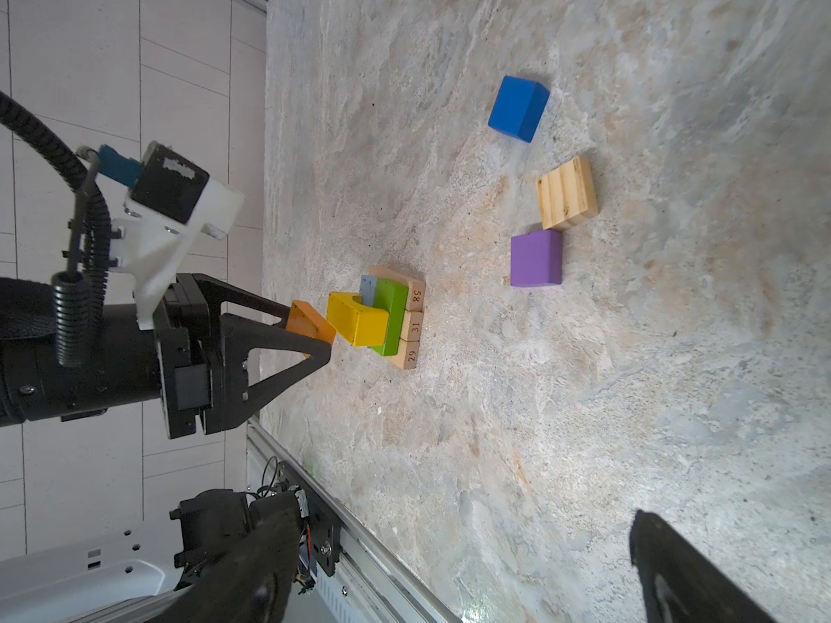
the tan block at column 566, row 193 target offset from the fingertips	Right by 2.5 in / up by 2.4 in / forward by 6.0 in
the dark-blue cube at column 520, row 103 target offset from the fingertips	Right by 1.6 in / up by 4.2 in / forward by 7.9 in
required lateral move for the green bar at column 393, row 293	Left
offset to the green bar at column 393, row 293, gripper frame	Left by 2.2 in / down by 0.9 in / forward by 8.9 in
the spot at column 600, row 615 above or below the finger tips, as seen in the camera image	Below
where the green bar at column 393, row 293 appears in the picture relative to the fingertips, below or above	Above
